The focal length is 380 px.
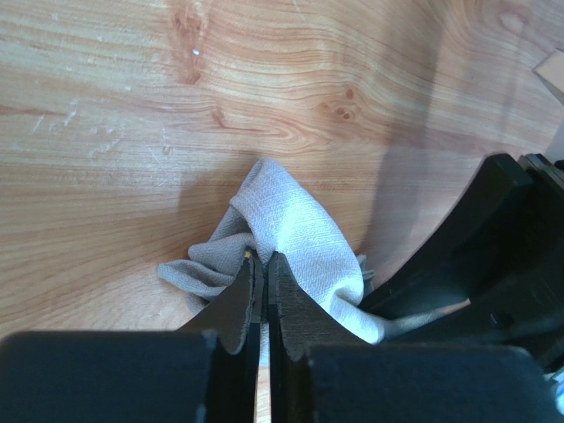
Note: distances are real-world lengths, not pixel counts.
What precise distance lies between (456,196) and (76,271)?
26.2cm

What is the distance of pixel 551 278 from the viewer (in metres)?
0.14

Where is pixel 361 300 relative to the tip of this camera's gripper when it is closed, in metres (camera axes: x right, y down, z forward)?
(0.046, 0.024, 0.044)

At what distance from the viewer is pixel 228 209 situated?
16.5 cm

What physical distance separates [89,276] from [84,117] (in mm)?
58

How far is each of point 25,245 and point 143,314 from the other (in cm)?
5.3

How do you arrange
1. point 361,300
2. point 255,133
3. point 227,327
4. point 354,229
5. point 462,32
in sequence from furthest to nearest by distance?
point 462,32 → point 354,229 → point 361,300 → point 255,133 → point 227,327

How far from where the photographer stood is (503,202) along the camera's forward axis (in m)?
0.17

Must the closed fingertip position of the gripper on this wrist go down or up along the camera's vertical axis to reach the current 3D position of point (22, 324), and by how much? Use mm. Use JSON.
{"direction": "down", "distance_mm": 19}

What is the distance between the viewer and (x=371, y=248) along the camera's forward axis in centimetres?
24.2

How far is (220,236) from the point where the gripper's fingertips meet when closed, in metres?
0.03

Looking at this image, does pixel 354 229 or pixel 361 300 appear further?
pixel 354 229

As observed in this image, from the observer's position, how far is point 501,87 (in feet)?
0.98

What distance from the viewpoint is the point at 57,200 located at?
0.13 metres

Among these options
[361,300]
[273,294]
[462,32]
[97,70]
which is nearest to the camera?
[273,294]

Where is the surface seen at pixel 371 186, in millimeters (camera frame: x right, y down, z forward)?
(53, -15, 229)

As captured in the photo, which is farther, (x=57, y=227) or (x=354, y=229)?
(x=354, y=229)

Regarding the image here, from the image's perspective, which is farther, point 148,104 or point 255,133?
point 255,133

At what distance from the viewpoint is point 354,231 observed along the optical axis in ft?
0.75

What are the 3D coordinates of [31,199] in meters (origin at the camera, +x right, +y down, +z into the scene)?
(-0.083, -0.004, 0.122)

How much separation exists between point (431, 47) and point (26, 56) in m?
0.21

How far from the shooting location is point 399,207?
251 millimetres

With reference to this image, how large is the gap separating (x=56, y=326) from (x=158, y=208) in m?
0.06

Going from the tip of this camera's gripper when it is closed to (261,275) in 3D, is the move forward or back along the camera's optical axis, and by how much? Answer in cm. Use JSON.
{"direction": "back", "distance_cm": 3.1}

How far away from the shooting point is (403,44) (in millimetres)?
218

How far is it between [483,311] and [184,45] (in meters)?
0.16

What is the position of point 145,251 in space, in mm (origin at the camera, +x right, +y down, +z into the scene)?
(-55, 16, 151)
